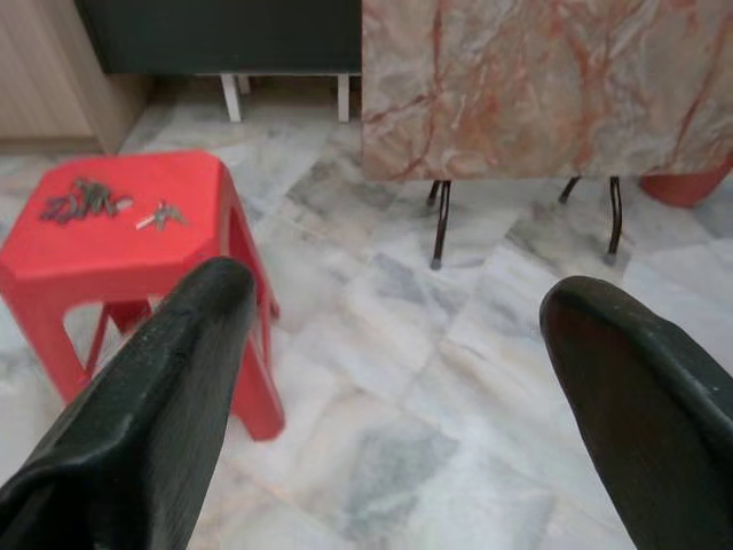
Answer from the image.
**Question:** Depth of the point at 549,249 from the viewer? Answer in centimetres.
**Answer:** roughly 125.2 centimetres

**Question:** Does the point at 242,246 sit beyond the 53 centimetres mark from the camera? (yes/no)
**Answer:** yes

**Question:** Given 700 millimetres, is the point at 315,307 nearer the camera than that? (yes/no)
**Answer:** no

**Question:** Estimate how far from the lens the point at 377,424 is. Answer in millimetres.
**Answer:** roughly 894 millimetres

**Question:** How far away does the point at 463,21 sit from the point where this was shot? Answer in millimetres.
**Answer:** roughly 823 millimetres

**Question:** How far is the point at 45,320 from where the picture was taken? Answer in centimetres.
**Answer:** roughly 58.0 centimetres

